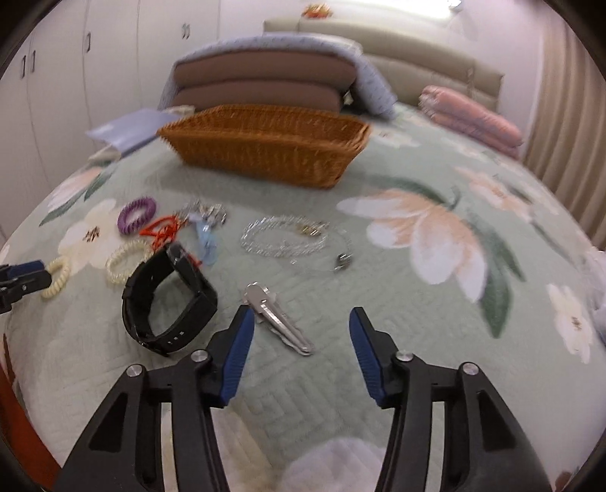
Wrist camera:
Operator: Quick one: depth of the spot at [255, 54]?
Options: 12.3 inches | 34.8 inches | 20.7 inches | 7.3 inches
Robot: 20.7 inches
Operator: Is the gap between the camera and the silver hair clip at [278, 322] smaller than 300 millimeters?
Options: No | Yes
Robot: Yes
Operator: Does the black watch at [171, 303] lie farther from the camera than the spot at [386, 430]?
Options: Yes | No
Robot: Yes
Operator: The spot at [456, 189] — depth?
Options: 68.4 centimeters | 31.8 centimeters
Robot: 31.8 centimeters
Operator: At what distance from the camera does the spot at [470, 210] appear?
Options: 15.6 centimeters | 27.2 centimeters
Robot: 27.2 centimeters
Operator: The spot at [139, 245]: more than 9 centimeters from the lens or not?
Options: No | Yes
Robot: Yes
